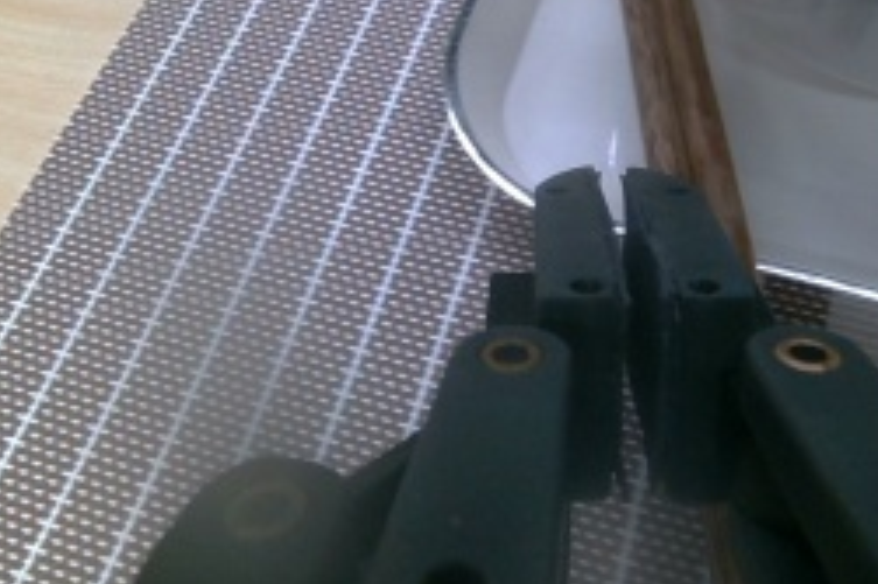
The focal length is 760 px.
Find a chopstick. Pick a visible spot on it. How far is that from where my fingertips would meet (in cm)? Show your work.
Where the fingertips would meet: pixel (604, 229), depth ≈ 11.2 cm
Chopstick: pixel (687, 148), depth ≈ 11.6 cm
Ahead = object depth - fingertip depth = 11.6 - 11.2 = 0.4 cm
Right of the fingertips ≈ 1.3 cm
Down from the fingertips ≈ -1.2 cm
Straight-line distance = sqrt(ahead^2 + right^2 + down^2) = sqrt(0.4^2 + 1.3^2 + (-1.2)^2) = 1.8 cm
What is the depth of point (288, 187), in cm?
14.4
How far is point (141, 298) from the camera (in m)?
0.136
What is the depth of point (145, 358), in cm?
13.2
